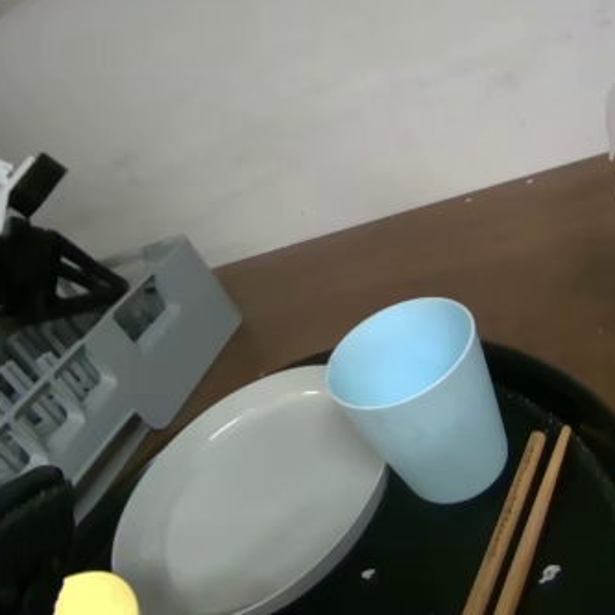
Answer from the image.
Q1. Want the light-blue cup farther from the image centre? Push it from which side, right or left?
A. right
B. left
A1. B

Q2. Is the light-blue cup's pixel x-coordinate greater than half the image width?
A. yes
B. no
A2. A

